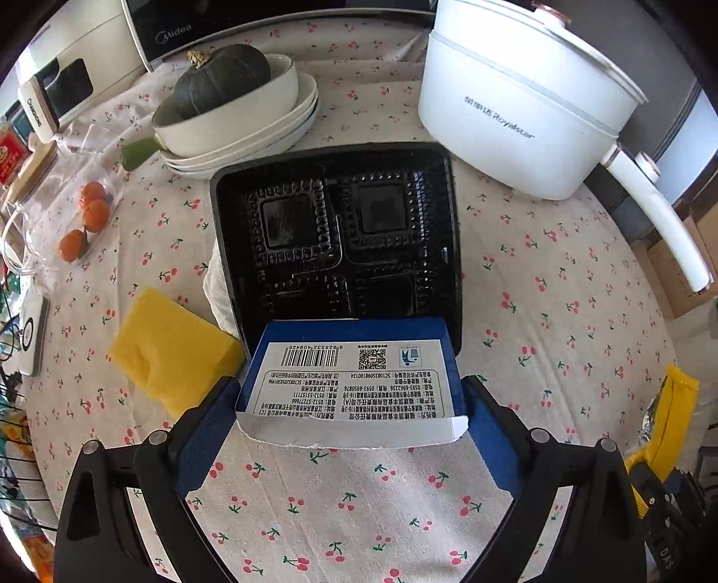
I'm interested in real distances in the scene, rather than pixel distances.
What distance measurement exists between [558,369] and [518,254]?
0.100 m

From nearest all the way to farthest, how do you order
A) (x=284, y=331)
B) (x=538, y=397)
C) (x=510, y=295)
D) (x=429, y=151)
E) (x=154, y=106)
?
(x=429, y=151)
(x=284, y=331)
(x=538, y=397)
(x=510, y=295)
(x=154, y=106)

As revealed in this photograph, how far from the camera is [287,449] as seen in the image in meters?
0.147

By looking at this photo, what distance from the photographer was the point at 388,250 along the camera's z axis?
0.130 metres

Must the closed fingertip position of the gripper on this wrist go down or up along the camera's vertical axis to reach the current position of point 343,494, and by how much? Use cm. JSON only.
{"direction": "down", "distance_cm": 8.1}

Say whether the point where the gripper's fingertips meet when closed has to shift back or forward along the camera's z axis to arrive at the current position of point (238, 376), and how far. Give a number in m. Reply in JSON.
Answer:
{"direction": "forward", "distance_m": 0.031}

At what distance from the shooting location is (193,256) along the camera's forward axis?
194mm

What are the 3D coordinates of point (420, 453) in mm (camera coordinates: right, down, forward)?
(41, 89, 142)

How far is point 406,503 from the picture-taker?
13.2 cm

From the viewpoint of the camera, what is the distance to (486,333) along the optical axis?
17.0cm

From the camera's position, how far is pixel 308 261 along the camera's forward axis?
0.129 meters

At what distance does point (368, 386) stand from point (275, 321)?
0.197 feet

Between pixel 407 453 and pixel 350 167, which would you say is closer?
pixel 350 167

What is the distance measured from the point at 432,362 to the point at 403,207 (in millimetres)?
72

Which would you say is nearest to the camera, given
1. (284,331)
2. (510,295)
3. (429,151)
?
(429,151)

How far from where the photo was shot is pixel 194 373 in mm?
134

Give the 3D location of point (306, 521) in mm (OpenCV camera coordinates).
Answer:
(-27, 136, 129)

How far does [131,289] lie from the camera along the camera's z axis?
0.602 ft

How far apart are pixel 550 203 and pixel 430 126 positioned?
0.154 metres

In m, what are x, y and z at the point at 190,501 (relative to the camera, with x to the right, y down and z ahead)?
(-0.111, 0.137, 0.128)

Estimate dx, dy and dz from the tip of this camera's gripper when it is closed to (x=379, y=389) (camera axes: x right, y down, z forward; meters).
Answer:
(0.011, -0.002, -0.030)

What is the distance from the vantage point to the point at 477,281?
7.31 inches

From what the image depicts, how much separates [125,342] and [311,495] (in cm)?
15.5

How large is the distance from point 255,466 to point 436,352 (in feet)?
0.421

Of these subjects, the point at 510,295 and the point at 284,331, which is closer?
the point at 284,331

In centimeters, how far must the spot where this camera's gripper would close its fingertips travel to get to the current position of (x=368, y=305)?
3.5

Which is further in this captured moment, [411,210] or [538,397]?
[538,397]
